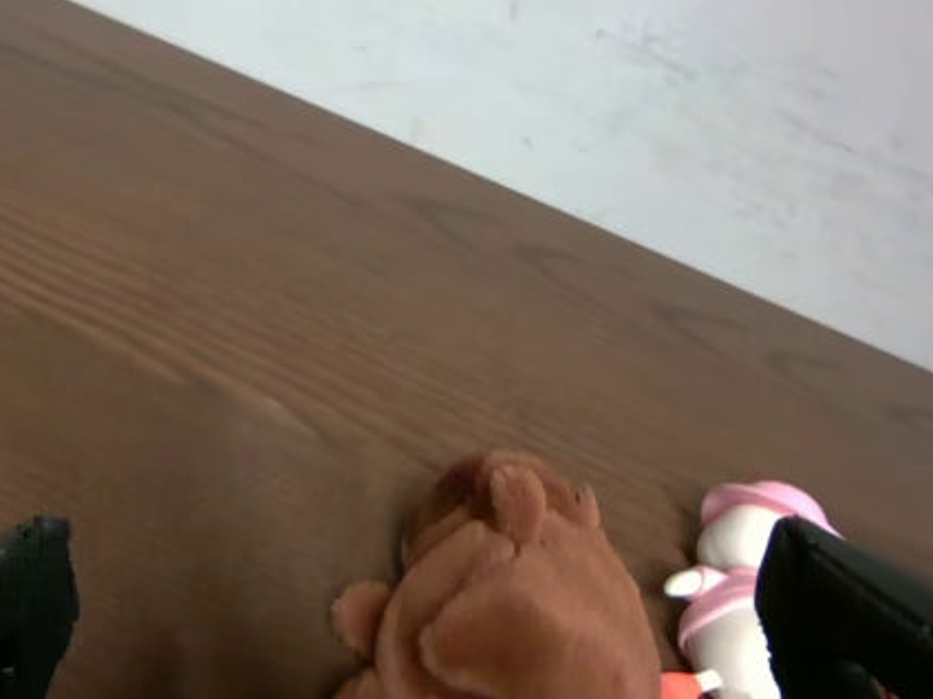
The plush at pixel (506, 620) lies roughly 10.1 cm from the fingertips.
